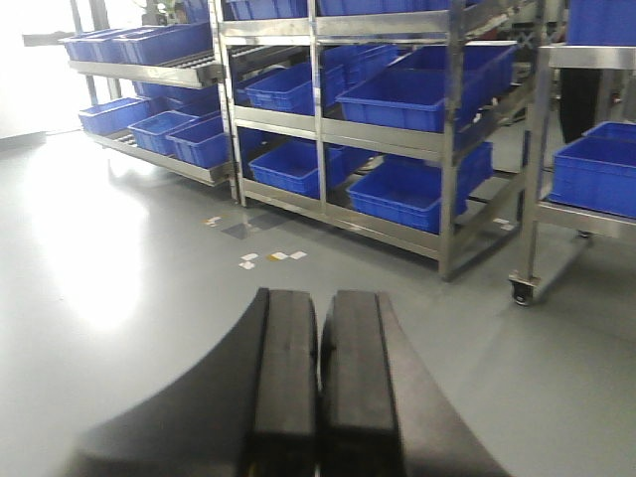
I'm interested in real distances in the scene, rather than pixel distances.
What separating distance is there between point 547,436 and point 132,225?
209.6cm

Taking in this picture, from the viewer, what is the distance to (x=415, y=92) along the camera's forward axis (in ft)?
6.65

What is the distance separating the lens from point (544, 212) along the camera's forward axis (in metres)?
1.56

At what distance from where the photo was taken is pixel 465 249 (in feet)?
6.90

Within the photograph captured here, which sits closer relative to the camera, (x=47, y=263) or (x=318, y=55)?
(x=318, y=55)

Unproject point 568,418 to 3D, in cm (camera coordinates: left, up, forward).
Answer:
(-64.4, -50.2, 123.1)

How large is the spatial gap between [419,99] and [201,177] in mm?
1273

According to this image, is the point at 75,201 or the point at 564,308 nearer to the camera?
the point at 564,308

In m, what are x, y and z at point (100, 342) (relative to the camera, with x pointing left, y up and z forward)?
(0.688, -0.419, 1.644)

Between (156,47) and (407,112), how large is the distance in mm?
1708

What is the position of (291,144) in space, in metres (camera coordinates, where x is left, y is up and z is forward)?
(0.089, 0.382, 2.622)

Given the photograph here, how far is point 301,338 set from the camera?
0.315 feet

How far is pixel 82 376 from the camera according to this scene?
1.50 metres

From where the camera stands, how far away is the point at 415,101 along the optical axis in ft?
6.69

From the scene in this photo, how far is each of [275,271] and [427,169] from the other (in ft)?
2.56

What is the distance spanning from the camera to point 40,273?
213.4cm

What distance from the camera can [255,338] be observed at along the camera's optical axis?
9.4cm

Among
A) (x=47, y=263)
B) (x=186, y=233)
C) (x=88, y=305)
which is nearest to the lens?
(x=88, y=305)

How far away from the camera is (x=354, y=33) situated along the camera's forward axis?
183.9 centimetres

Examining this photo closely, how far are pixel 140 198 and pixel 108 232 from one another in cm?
49.4

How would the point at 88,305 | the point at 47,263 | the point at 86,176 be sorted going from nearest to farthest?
the point at 88,305 → the point at 47,263 → the point at 86,176

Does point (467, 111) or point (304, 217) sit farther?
point (304, 217)

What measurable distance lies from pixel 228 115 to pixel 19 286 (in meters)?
1.22
